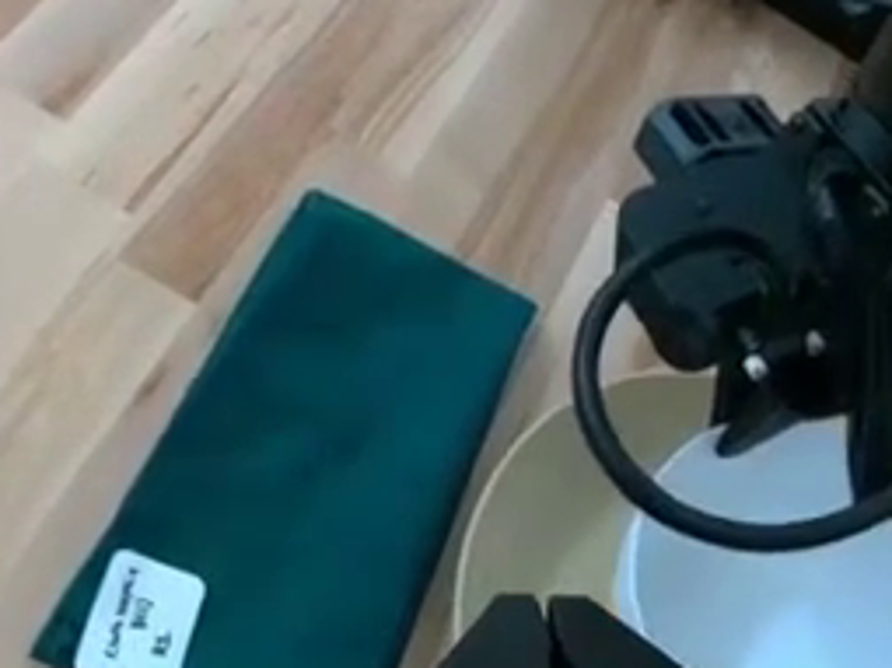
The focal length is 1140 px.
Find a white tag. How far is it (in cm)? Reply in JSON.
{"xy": [145, 610], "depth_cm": 39.7}
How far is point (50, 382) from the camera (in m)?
0.43
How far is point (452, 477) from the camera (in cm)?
46.7
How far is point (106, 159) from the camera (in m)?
0.48
